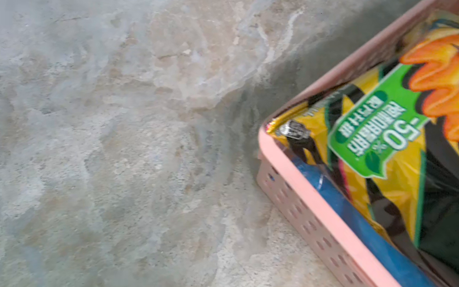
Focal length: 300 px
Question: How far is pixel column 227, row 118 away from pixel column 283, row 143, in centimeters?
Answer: 10.0cm.

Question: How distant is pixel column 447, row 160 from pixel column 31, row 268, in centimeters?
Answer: 28.5cm.

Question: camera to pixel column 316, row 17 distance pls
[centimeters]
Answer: 36.1cm.

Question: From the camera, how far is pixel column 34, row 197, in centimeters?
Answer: 24.5cm.

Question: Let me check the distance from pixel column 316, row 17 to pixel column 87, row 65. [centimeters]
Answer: 25.2cm.

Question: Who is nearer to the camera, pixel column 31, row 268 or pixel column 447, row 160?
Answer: Pixel column 447, row 160.

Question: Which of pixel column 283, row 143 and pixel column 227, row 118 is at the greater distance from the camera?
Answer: Pixel column 227, row 118.

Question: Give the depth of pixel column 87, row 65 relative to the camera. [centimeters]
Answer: 30.3cm.

